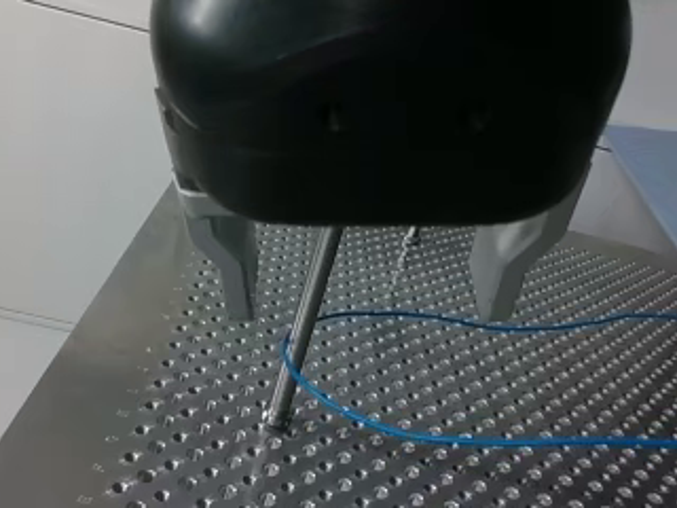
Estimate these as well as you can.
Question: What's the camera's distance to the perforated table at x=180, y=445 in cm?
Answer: 33.2 cm

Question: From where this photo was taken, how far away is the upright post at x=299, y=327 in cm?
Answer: 33.8 cm

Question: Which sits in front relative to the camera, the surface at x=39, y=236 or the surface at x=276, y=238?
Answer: the surface at x=276, y=238

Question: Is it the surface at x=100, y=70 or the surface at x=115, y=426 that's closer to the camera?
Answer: the surface at x=115, y=426

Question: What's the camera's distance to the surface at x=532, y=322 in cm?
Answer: 57.5 cm

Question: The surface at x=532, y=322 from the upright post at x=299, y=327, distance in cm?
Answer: 30.6 cm

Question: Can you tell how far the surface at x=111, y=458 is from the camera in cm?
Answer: 31.2 cm

